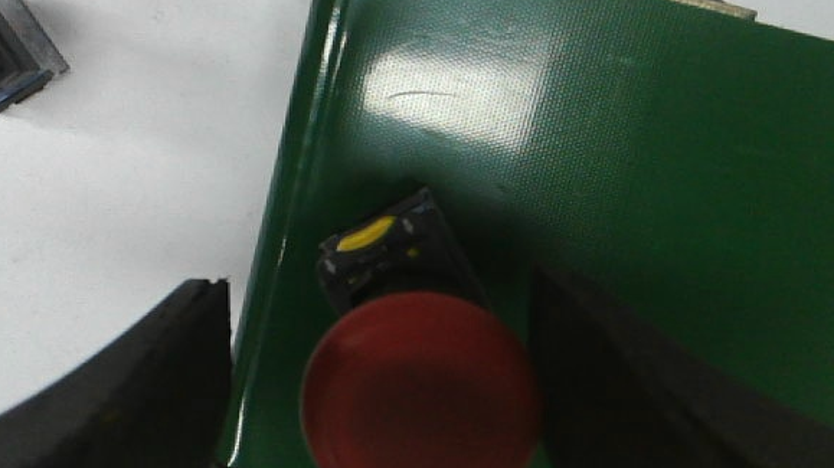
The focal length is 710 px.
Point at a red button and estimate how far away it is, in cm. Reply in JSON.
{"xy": [422, 393], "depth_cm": 11.2}
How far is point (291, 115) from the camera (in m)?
0.186
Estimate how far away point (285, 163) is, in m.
0.186
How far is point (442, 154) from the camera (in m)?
0.184
